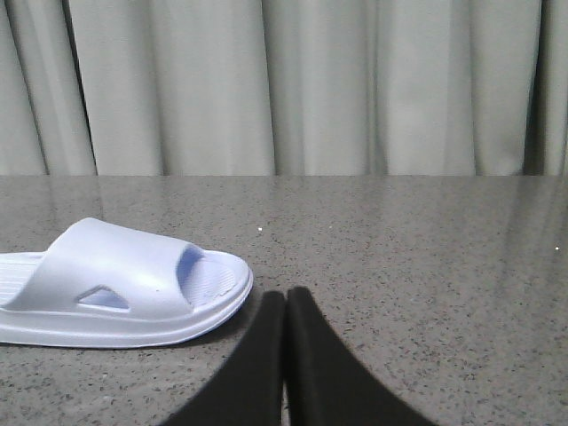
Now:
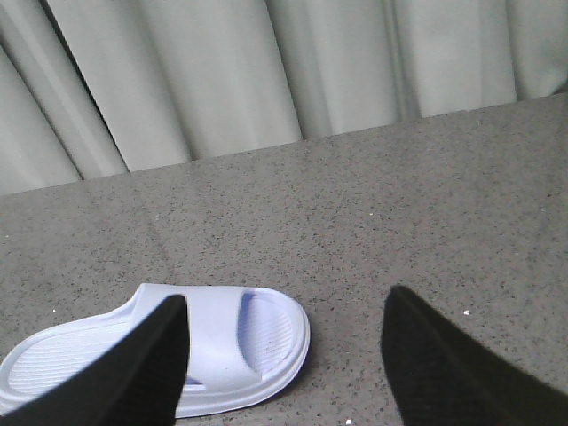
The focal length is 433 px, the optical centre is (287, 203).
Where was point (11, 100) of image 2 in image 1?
[3, 81]
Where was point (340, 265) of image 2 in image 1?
[293, 256]
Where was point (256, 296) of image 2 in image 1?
[203, 258]
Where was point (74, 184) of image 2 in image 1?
[38, 176]
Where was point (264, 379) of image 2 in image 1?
[195, 312]
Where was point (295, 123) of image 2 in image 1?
[272, 157]
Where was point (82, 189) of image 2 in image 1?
[45, 180]
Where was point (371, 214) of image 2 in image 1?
[330, 227]
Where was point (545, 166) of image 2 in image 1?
[496, 215]
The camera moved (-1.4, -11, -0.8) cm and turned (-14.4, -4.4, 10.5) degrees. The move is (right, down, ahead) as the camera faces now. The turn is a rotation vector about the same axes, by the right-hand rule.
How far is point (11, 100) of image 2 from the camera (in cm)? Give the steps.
Same point in image 1: (3, 81)
Lens distortion: small
With the camera's turn undone = (3, 81) rotated by (14.4, 4.4, -10.5) degrees = (-3, 18)
Shift in y = 18 - 100 = -82 px
Pixels from centre = 18 - 203 = -185 px
Depth = (focal length * move down - pixels from centre * move ahead) / shift = (433 * (-11) - (-185) * (-0.8)) / (-82) = (-4763 - 148) / (-82) = -4911 / (-82) = 59.9 cm
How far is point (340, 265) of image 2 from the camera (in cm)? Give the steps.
Same point in image 1: (293, 256)
Lens distortion: small
With the camera's turn undone = (293, 256) rotated by (14.4, 4.4, -10.5) degrees = (326, 142)
Shift in y = 142 - 265 = -123 px
Pixels from centre = 142 - 203 = -61 px
Depth = (focal length * move down - pixels from centre * move ahead) / shift = (433 * (-11) - (-61) * (-0.8)) / (-123) = (-4763 - 48.8) / (-123) = -4811.8 / (-123) = 39.1 cm
